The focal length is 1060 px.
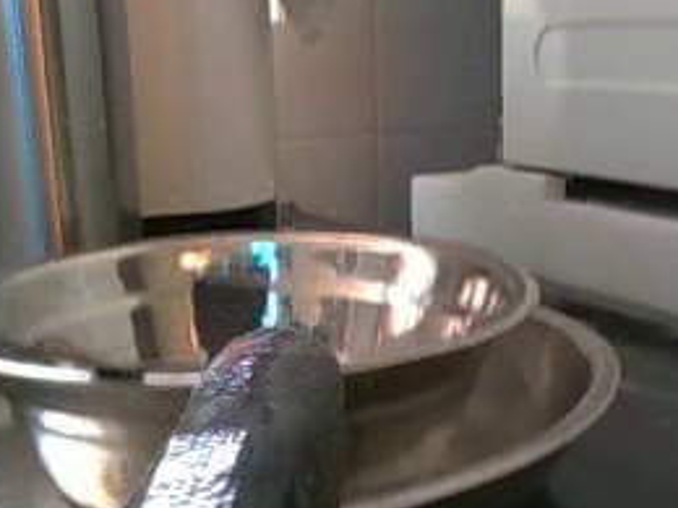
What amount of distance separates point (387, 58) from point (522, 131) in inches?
7.38

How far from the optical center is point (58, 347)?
29.4 centimetres

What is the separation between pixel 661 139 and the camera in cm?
49.9

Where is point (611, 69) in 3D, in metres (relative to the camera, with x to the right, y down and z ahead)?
(0.140, -0.095, 0.525)

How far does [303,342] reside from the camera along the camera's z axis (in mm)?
95

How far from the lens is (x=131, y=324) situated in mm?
308

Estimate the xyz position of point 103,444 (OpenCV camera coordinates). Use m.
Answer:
(-0.051, 0.041, 0.227)

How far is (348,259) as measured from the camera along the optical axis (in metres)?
0.308

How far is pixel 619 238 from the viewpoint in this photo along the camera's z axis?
1.702 ft

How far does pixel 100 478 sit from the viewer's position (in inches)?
9.31

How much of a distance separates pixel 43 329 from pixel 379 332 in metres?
0.094

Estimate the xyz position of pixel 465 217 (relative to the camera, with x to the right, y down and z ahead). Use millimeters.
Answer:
(77, -22, 627)

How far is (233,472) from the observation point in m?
0.071

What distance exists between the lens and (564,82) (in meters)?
0.557
